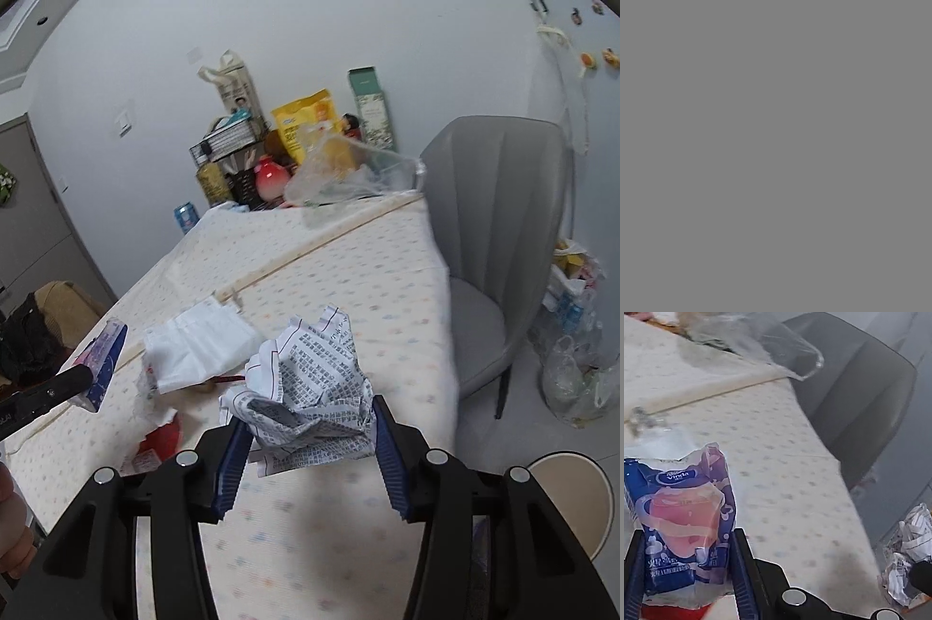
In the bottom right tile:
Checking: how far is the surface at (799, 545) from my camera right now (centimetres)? 29.9 cm
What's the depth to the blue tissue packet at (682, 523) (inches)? 4.5 in
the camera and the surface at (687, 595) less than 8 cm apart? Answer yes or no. no
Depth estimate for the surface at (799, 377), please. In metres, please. 0.577 m
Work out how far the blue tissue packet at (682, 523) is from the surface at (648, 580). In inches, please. 1.0 in
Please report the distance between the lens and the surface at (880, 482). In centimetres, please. 131.7 cm
